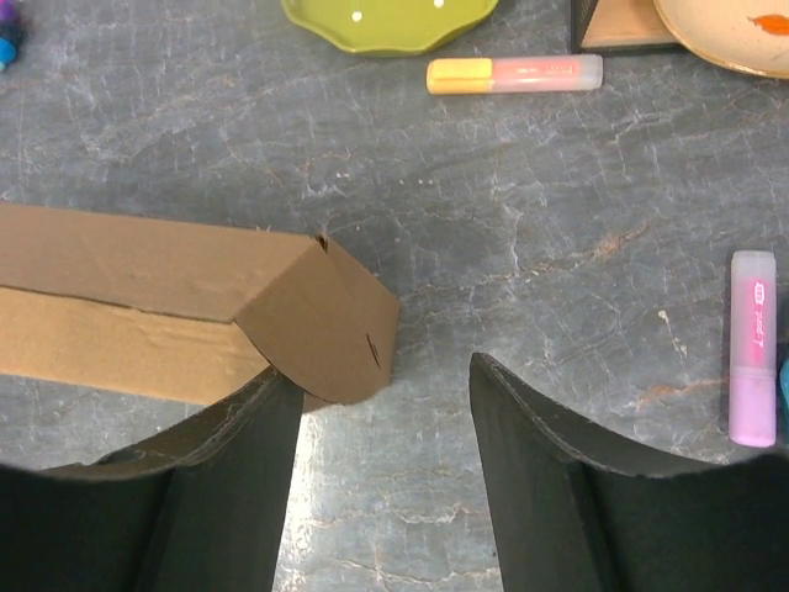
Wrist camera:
Can you tell how far the pink marker located at (752, 366) is from the camera? -> 28.5 centimetres.
how long is the pink marker located at (752, 366) -> 11.7 centimetres.
